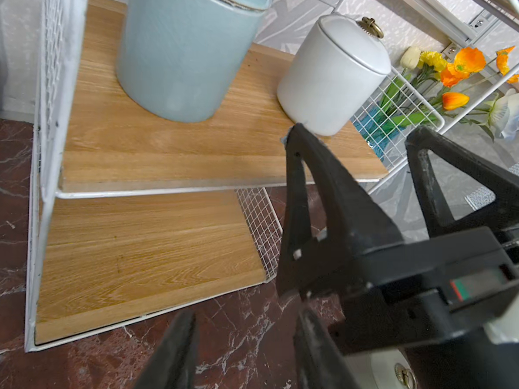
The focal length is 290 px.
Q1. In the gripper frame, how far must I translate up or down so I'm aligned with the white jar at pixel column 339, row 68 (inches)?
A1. 1.7 in up

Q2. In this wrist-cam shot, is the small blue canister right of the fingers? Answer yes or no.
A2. no

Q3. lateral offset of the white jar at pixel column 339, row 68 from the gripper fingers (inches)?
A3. 2.9 in to the right

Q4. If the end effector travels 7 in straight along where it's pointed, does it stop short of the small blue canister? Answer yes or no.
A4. no

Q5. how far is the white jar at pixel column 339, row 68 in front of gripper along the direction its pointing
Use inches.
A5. 6.9 in

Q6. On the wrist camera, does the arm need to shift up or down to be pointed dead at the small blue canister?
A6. up

